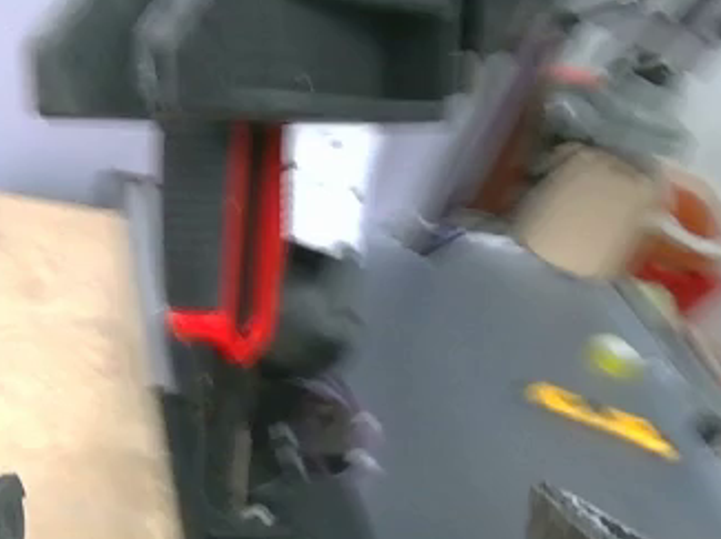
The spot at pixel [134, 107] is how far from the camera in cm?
14.3
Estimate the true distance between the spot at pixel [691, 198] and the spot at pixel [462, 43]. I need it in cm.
293.0
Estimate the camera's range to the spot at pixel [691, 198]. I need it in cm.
292.6
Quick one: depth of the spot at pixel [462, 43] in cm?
20.1
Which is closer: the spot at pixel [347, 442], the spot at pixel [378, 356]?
spot at pixel [347, 442]
